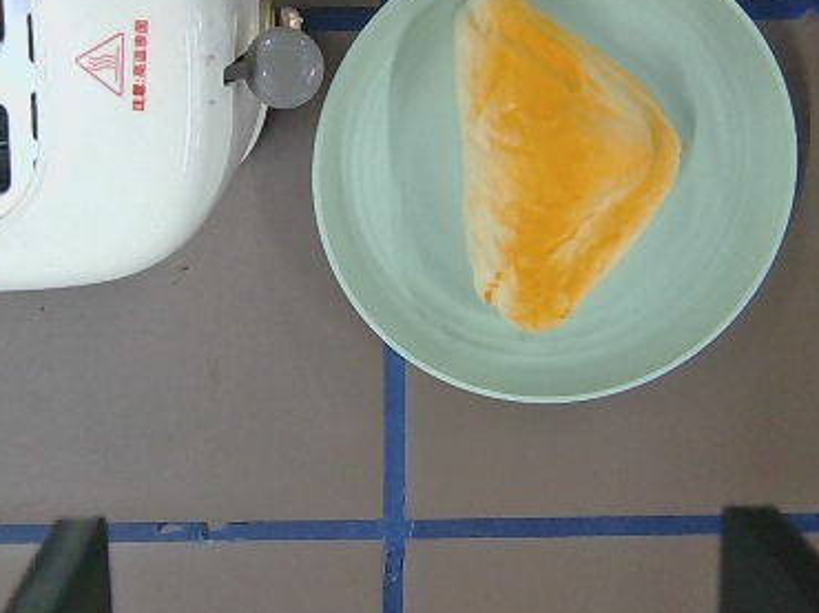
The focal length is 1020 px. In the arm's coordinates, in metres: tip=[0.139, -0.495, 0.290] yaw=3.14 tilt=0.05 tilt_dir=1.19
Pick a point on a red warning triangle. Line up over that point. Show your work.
Red warning triangle: at (102, 63)
Spot straight below the gripper: (373, 207)
Error right in the image ≈ -0.076 m
Error up in the image ≈ 0.070 m
Image right, in the arm's axes = (cos(yaw), sin(yaw)) = (cos(3.14), sin(3.14)) = (-1.000, 0.002)
Image up, in the arm's axes = (-sin(yaw), cos(yaw)) = (-0.002, -1.000)
Move = error right × image right + error up × image up = -0.076 × (-1.000, 0.002) + 0.070 × (-0.002, -1.000) = (0.076, -0.070) m
Goal = tip + move = (0.139, -0.495) + (0.076, -0.070) = (0.215, -0.565) m
Length of the move = √(0.076² + (-0.070)²) = 0.103 m
Lined up before moving (within 0.02 m)? 0.103 ≥ 0.02, so no
